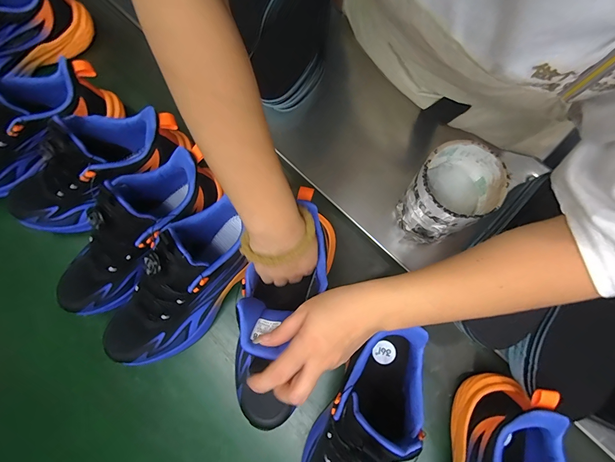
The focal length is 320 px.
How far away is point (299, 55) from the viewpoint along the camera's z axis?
0.529m

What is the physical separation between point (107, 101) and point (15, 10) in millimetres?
167

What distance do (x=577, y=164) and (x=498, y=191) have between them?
7.7cm

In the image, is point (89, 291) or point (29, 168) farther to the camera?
point (29, 168)

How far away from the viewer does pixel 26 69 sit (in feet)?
1.732

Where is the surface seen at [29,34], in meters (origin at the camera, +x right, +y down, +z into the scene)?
(-0.423, -0.300, 0.494)

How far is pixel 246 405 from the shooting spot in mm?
371

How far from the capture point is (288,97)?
45.6 centimetres

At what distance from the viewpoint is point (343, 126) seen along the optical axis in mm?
582

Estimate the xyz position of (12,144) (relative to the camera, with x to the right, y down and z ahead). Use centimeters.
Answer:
(-39.1, -11.5, 43.0)

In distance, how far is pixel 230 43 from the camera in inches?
8.31

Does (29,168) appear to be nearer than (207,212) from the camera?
No

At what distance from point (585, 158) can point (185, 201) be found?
384 mm

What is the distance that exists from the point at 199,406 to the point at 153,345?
102 mm

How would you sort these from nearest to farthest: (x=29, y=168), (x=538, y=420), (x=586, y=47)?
(x=586, y=47) → (x=538, y=420) → (x=29, y=168)

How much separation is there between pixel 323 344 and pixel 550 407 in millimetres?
218

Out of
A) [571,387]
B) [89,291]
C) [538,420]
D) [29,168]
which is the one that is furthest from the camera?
[29,168]

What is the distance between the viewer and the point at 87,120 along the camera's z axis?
0.401 meters

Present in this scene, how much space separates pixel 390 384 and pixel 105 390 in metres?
0.370

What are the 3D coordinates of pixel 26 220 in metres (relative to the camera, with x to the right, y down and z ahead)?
(-0.383, -0.014, 0.443)

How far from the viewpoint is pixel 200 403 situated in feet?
1.377

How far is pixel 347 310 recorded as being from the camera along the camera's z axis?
28.0 centimetres
